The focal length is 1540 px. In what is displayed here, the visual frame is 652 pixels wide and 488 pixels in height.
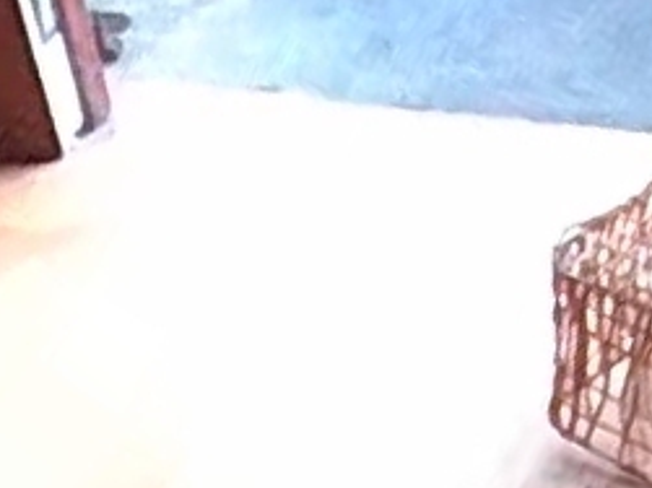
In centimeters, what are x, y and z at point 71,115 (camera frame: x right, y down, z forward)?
(-34.4, -17.5, 213.9)

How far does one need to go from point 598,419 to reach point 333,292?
50.5 cm

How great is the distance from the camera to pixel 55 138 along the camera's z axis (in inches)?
84.62

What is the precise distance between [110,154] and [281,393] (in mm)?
481

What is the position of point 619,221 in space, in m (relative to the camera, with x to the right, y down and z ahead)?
(0.271, -0.020, 1.406)

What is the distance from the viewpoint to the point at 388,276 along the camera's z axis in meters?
1.815

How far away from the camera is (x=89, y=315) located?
6.310ft

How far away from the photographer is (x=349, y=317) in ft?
5.780

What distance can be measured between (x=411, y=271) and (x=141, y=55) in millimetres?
654

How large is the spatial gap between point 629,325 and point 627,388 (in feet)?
0.218

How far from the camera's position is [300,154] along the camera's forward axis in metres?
1.946

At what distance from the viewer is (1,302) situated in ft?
6.311

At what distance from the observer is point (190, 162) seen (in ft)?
6.475

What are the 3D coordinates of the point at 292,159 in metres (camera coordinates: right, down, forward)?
(-0.041, -0.106, 1.947)

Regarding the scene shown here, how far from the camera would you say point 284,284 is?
6.222ft

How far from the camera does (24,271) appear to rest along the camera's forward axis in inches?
76.10
